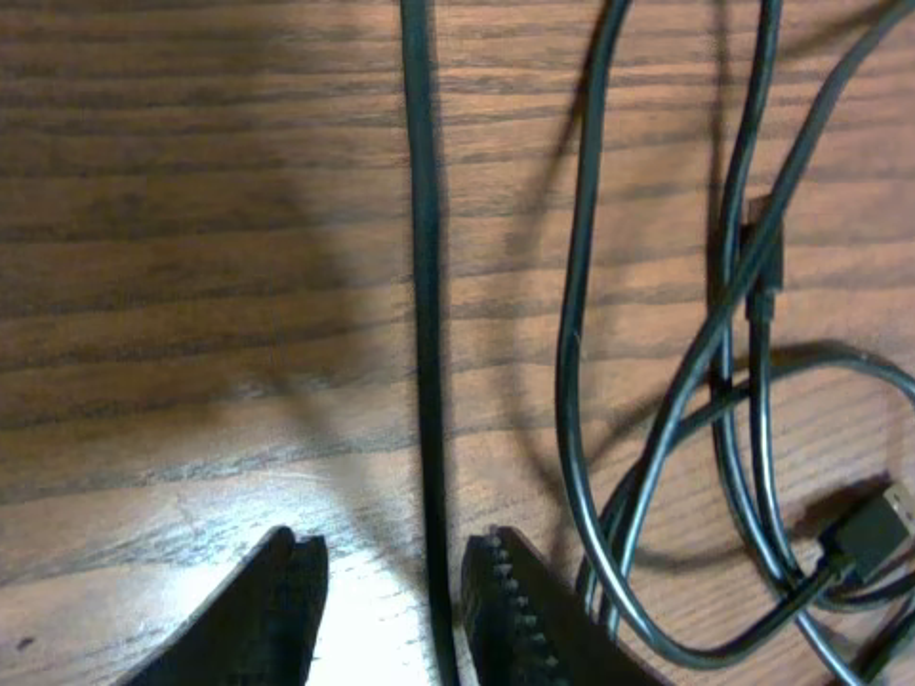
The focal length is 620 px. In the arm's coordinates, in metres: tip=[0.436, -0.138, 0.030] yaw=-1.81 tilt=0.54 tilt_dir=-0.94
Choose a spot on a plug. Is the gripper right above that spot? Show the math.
Plug: at (862, 540)
Where the gripper would land: (327, 494)
Gap right in the picture ~ 0.158 m
Gap up in the picture ~ -0.027 m
Picture right, in the arm's axes = (cos(yaw), sin(yaw)) = (cos(-1.81), sin(-1.81)) = (-0.237, -0.972)
Picture up, in the arm's axes = (-sin(yaw), cos(yaw)) = (0.972, -0.237)
Move = gap right * picture right + gap up * picture up = 0.158 * (-0.237, -0.972) + (-0.027) * (0.972, -0.237) = (-0.064, -0.147) m
Target = tip + move = (0.436, -0.138) + (-0.064, -0.147) = (0.372, -0.285) m
Length of the move = sqrt((-0.064)**2 + (-0.147)**2) = 0.160 m
Lined up (within 0.02 m)? 0.160 >= 0.02, so no
